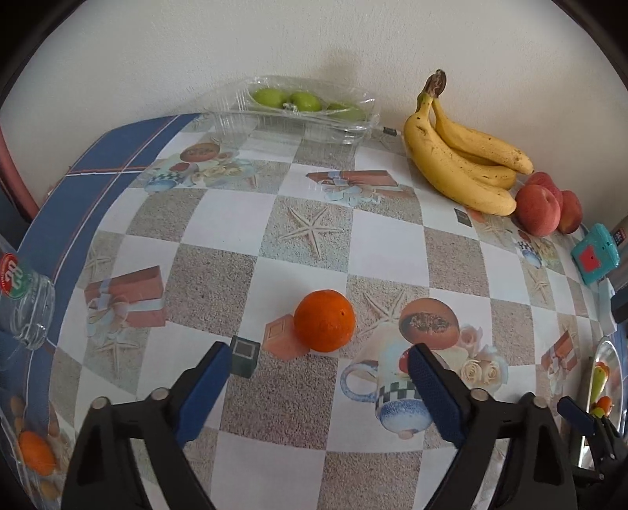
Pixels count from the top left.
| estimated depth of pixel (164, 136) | 26 cm |
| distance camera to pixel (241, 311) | 16 cm |
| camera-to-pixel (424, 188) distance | 24 cm |
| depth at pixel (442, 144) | 23 cm |
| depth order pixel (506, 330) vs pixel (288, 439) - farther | pixel (506, 330) |
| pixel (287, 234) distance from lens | 18 cm |
